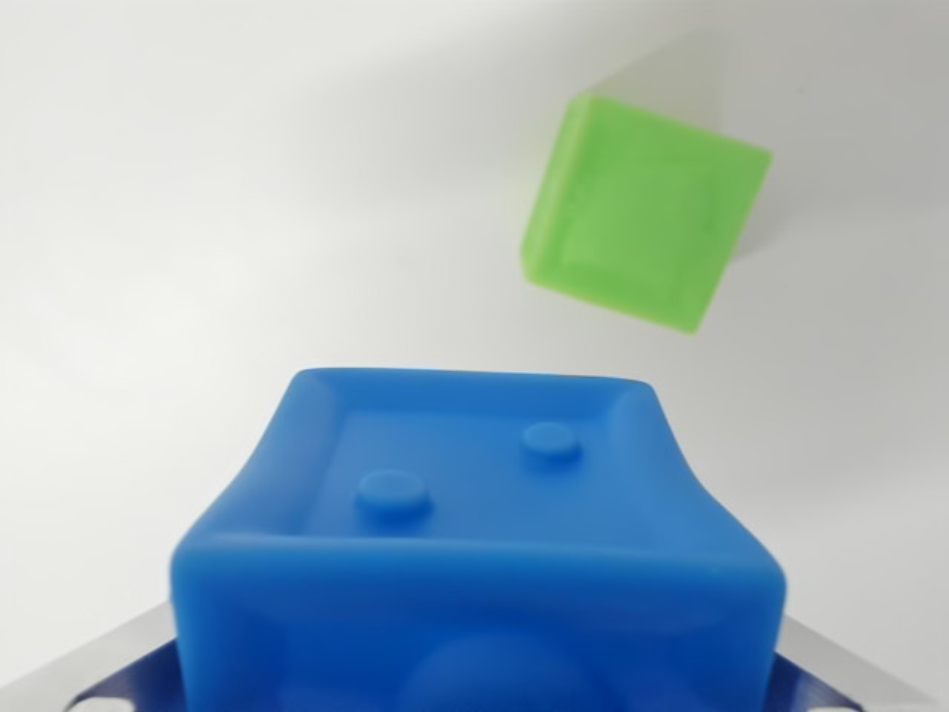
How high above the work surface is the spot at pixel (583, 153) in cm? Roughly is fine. 5
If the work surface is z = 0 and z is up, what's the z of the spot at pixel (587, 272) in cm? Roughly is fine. 5
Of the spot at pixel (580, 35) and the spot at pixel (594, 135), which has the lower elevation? spot at pixel (580, 35)
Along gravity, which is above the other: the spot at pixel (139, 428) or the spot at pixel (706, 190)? spot at pixel (706, 190)
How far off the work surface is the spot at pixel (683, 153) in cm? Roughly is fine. 5
